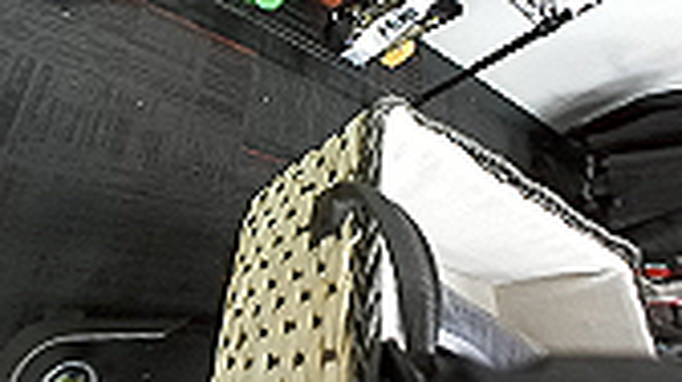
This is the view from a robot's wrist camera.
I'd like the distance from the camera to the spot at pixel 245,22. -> 103.0 centimeters
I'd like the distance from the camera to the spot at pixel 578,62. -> 147.7 centimeters
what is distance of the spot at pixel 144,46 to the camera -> 83.8 centimeters
